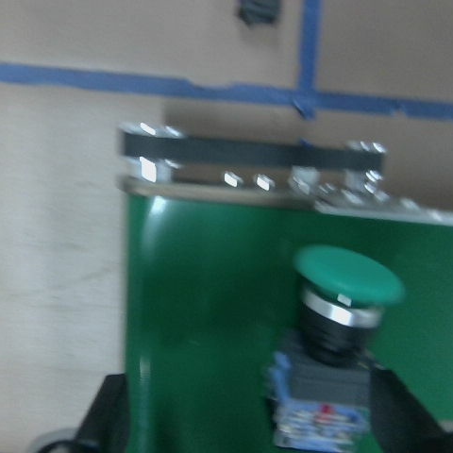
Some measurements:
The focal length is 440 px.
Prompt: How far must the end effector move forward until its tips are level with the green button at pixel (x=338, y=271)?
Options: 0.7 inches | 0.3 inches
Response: 0.7 inches

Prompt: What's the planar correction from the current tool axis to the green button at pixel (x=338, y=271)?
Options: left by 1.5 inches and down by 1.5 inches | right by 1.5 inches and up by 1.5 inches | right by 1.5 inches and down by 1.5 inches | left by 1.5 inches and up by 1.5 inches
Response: right by 1.5 inches and up by 1.5 inches

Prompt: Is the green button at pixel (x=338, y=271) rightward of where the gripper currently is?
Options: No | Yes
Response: Yes

